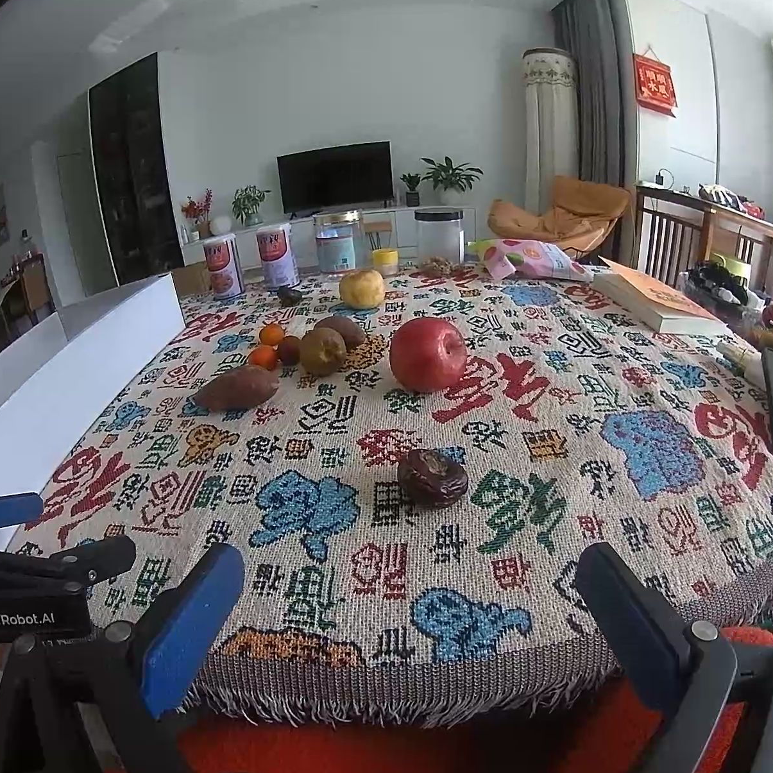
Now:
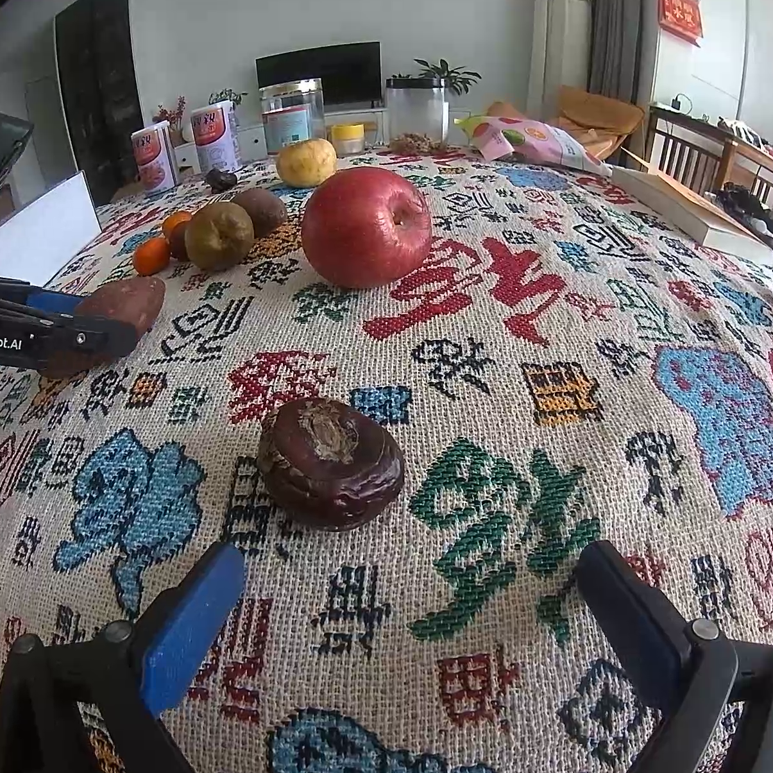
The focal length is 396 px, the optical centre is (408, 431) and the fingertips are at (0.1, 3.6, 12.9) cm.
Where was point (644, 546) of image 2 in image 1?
[591, 512]
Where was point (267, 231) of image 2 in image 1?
[350, 348]
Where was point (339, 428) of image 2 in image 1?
[438, 461]
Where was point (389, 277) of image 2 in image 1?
[444, 386]
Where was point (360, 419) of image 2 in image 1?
[445, 458]
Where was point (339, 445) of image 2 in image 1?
[439, 468]
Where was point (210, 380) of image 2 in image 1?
[344, 444]
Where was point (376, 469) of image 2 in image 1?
[457, 478]
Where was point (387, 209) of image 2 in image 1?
[443, 345]
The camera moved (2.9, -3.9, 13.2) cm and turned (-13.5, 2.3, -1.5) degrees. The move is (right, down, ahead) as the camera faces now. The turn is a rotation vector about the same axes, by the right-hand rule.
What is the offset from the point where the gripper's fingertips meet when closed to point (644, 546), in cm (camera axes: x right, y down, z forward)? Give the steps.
In image 1: (591, 512)
Lens distortion: large, but it has little effect on this depth
Without the rotation = (591, 512) rotated by (13.5, -2.3, 1.5) degrees = (568, 421)
Disparity in y = 421 - 546 = -125 px
Pixels from centre = 421 - 431 = -10 px
Depth = (focal length · move down - pixels from centre · move ahead) / disparity = (396 · (-3.9) - (-10) · 13.2) / (-125) = (-1544.4 - (-132)) / (-125) = -1412.4 / (-125) = 11.3 cm
Right of the camera ≈ 8.0 cm
Down from the camera ≈ 3.9 cm
Offset = (right, down, depth) - fingertips = (8.0, 3.9, 11.3) - (0.1, 3.6, 12.9) = (7.9, 0.3, -1.6) cm
Between the fingers? no
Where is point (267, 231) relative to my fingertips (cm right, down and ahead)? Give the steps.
In image 1: (350, 348)
Lens distortion: too large to triangulate
Depth ≈ 25.0 cm
Right of the camera ≈ -10.3 cm
Down from the camera ≈ -14.6 cm
Offset = (right, down, depth) - fingertips = (-10.3, -14.6, 25.0) - (0.1, 3.6, 12.9) = (-10.4, -18.2, 12.1) cm
Between the fingers? no
